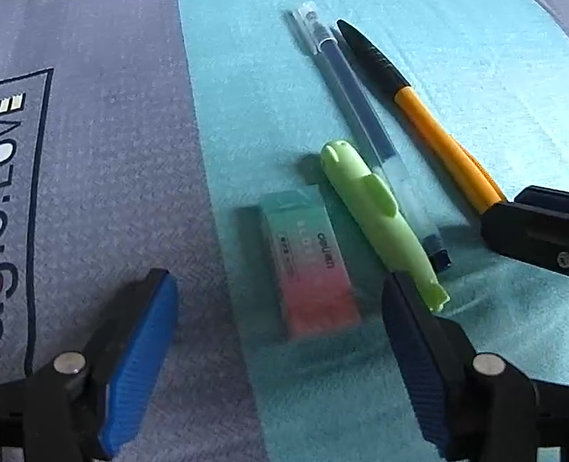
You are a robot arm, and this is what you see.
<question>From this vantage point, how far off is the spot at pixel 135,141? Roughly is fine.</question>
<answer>About 151 mm.</answer>
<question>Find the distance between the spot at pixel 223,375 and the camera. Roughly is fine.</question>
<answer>Close to 116 mm.</answer>
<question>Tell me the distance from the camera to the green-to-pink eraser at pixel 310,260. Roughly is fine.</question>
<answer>About 125 mm.</answer>
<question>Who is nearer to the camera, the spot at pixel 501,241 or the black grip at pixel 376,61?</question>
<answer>The nearer one is the spot at pixel 501,241.</answer>
